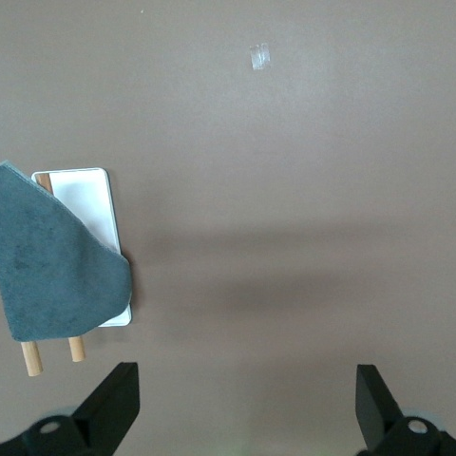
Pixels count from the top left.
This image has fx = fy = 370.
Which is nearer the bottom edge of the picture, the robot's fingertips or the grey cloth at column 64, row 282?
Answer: the robot's fingertips
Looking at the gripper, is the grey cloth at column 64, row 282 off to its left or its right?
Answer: left
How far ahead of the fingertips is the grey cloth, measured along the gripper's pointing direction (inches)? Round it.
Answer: about 11 inches
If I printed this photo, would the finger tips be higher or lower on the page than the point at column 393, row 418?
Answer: higher
